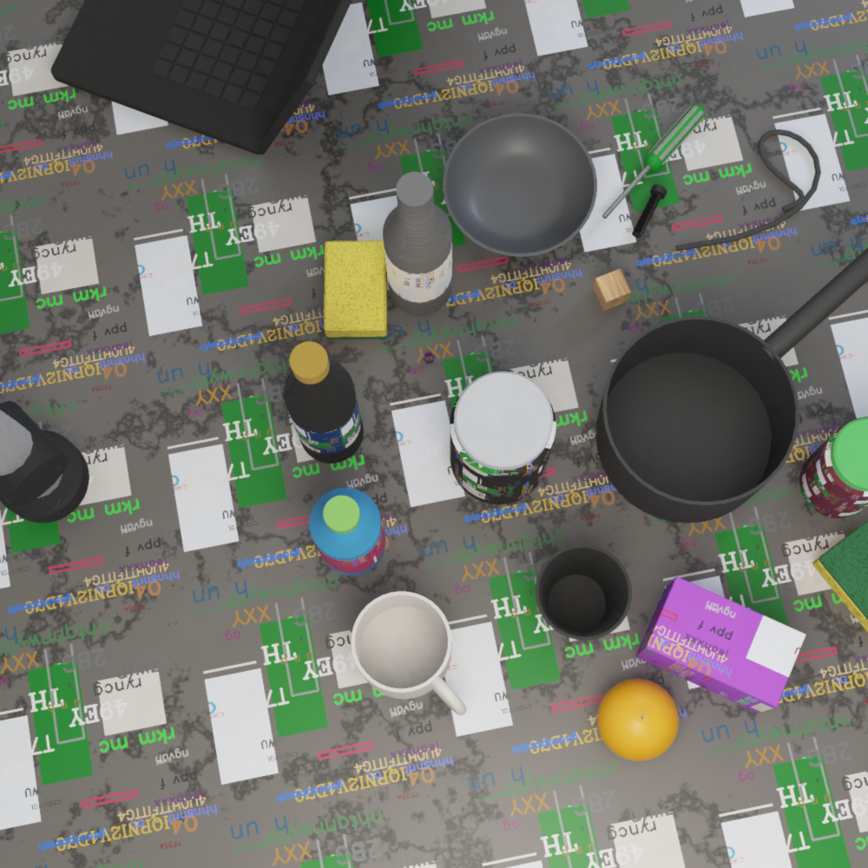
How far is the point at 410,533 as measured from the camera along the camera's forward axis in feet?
4.52

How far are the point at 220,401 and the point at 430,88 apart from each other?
0.38 m

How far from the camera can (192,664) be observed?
53.18 inches

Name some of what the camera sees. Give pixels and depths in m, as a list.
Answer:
- mug [404,647]: 1.348 m
- bolt [649,209]: 1.439 m

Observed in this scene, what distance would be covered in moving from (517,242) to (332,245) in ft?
0.58

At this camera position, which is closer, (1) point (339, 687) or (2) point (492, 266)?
(1) point (339, 687)

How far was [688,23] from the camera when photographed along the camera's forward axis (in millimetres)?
1500

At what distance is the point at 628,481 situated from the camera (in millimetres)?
1319

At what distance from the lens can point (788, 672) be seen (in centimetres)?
126.5

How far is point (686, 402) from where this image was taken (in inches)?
55.15

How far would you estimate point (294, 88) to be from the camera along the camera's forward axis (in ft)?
4.37

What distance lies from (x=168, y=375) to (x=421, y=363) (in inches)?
9.37

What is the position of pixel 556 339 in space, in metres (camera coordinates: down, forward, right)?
(-0.089, 1.421, 0.116)

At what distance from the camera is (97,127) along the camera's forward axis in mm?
1480

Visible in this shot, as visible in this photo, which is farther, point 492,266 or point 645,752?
point 492,266

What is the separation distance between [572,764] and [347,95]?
67.8 cm

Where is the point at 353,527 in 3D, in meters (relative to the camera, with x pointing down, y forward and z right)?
(0.077, 1.242, -0.066)
